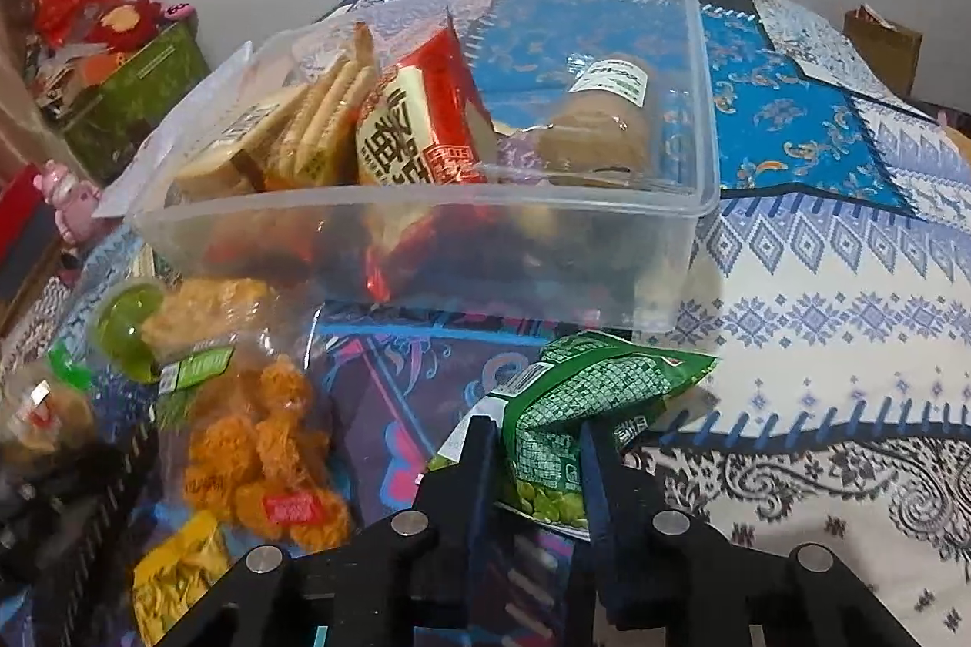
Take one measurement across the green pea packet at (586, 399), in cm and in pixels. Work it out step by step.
Real size ≈ 5.2 cm
Opposite edges: (505, 501), (633, 343)
Size in the image = √((633 - 505)² + (501 - 343)²) = 203 px
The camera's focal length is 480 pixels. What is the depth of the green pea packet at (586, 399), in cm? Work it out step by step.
Depth = focal length · real size / size in the image = 480 · 5.2 / 203 = 12.3 cm
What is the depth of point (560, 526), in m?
0.11
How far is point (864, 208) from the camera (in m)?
0.17
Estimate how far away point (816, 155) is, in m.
0.19
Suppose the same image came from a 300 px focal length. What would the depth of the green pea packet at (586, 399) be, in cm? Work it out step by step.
Depth = focal length · real size / size in the image = 300 · 5.2 / 203 = 7.7 cm
